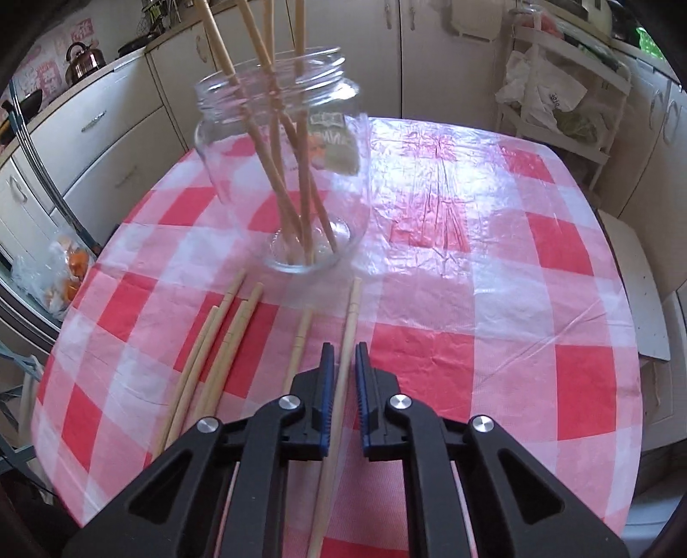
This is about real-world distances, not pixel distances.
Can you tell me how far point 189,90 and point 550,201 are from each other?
1369 millimetres

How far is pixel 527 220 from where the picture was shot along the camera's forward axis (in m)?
0.168

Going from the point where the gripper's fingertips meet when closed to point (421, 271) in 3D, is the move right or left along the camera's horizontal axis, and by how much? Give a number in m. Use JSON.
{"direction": "right", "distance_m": 0.044}

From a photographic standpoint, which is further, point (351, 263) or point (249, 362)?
point (351, 263)

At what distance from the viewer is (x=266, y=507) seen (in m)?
0.041

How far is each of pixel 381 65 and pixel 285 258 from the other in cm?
88.7

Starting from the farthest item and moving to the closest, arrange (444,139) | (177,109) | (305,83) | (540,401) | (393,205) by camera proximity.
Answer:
(177,109) > (444,139) > (393,205) > (540,401) > (305,83)

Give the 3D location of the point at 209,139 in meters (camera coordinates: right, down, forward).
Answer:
(-0.057, -0.062, 0.087)

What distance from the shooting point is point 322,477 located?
3.79 inches

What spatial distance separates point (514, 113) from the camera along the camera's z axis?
1.642 feet

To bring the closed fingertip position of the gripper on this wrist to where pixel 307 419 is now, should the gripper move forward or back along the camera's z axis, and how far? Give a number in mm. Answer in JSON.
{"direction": "back", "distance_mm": 52}

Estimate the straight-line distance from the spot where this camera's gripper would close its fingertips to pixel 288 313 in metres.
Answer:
0.043

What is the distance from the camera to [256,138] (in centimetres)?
8.7

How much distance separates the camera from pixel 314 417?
0.254 feet

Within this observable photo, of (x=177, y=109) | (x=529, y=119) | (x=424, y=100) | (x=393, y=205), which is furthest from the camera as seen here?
(x=177, y=109)

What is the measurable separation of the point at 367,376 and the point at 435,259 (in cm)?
9.2

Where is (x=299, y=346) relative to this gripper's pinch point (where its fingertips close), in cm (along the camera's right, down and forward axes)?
(-2.5, -0.6, 0.5)

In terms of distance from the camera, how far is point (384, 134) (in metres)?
0.250

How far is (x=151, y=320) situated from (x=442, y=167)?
0.267 m

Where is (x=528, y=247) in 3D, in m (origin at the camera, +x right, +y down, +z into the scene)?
(0.130, -0.028, 0.154)

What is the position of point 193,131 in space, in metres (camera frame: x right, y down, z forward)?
(-0.775, -0.798, 1.008)

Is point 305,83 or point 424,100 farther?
point 424,100

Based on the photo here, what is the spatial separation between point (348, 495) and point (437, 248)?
14.8 centimetres

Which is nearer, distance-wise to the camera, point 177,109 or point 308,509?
point 308,509

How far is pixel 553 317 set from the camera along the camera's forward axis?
124 mm

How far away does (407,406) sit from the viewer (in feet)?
0.253

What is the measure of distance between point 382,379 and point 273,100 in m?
0.112
